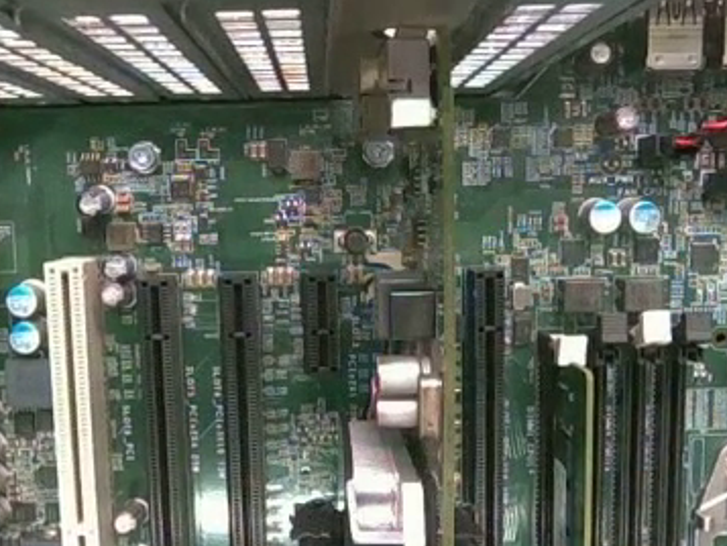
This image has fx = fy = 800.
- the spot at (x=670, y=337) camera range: 0.191 meters
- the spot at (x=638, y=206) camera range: 0.199 meters
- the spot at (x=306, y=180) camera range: 0.202 meters
